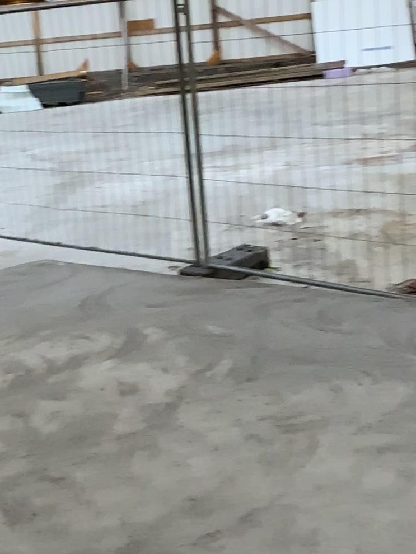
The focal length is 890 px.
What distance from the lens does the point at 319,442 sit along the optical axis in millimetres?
3235

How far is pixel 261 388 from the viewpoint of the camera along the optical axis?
12.6 feet

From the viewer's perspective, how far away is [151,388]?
13.0ft

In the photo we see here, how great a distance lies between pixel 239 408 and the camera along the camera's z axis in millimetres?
3619

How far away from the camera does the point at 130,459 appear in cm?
326

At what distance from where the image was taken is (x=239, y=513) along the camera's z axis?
279cm

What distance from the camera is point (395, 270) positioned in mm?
4973

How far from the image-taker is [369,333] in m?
4.38
